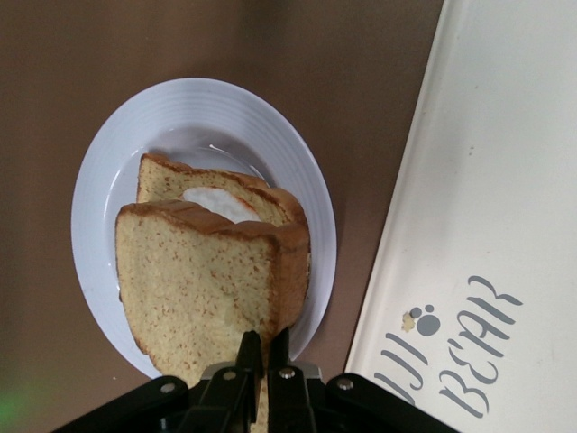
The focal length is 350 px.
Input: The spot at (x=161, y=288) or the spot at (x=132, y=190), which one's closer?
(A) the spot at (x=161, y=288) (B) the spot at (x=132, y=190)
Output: (A) the spot at (x=161, y=288)
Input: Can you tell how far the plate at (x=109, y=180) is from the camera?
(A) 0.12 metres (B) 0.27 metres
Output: (B) 0.27 metres
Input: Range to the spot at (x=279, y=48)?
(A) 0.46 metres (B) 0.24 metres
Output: (B) 0.24 metres
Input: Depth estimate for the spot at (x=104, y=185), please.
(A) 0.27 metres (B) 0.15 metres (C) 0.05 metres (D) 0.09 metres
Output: (A) 0.27 metres
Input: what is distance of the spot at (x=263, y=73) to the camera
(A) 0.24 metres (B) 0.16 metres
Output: (A) 0.24 metres
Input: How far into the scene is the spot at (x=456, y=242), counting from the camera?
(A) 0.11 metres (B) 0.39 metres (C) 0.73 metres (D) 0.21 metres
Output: (D) 0.21 metres
